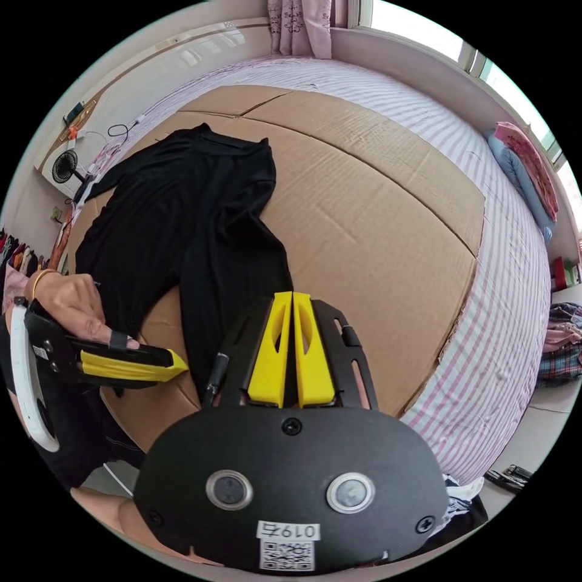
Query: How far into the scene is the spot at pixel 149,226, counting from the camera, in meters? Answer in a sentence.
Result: The spot at pixel 149,226 lies at roughly 0.369 m from the camera.
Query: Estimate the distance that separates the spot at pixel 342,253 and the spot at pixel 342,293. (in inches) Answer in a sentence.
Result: Between the spot at pixel 342,253 and the spot at pixel 342,293, the distance is 3.1 in.
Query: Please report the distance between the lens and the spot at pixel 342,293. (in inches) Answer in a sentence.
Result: The range from the camera to the spot at pixel 342,293 is 12.1 in.
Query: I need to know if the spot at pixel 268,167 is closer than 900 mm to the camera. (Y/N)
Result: Y
